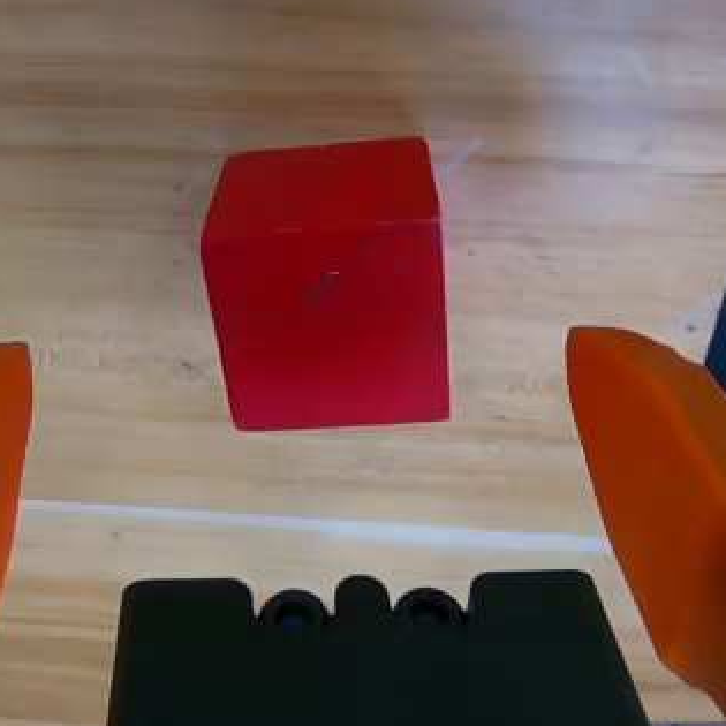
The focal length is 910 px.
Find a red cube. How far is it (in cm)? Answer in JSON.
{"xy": [321, 240], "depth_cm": 14.7}
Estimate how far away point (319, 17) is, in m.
0.169
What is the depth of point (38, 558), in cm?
24.8
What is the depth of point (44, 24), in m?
0.175
